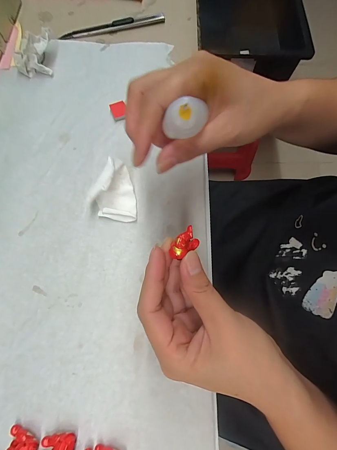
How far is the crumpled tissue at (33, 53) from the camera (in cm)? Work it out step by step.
Opposite edges: (29, 32), (29, 78)
Real size across the line of sight ≈ 5.5 cm
Size in pixels = 78 − 32 = 46 px
Focal length ≈ 240 px
Distance = focal length × real size ÷ size in pixels = 240 × 5.5 ÷ 46 = 28.7 cm
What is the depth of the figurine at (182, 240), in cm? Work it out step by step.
Opposite edges: (169, 255), (193, 233)
Real size across the line of sight ≈ 2.2 cm
Size in pixels = √((193 − 169)² + (255 − 233)²) = 33 px
Distance = focal length × real size ÷ size in pixels = 240 × 2.2 ÷ 33 = 16.0 cm
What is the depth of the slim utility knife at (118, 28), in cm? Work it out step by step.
Opposite edges: (58, 37), (165, 17)
Real size across the line of sight ≈ 14.3 cm
Size in pixels = √((165 − 58)² + (37 − 17)²) = 109 px
Distance = focal length × real size ÷ size in pixels = 240 × 14.3 ÷ 109 = 31.5 cm
